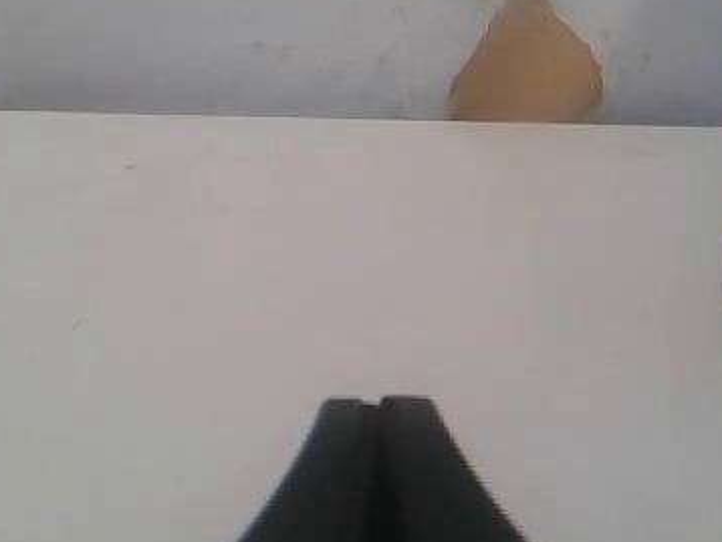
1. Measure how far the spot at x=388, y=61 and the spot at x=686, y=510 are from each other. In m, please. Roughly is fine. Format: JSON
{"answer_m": 0.45}
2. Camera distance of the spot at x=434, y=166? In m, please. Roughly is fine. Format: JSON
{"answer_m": 0.66}
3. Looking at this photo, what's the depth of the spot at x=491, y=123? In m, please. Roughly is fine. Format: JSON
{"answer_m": 0.73}
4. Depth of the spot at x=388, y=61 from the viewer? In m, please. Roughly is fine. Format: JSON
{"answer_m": 0.75}
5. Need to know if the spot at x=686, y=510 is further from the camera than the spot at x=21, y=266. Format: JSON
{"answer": false}
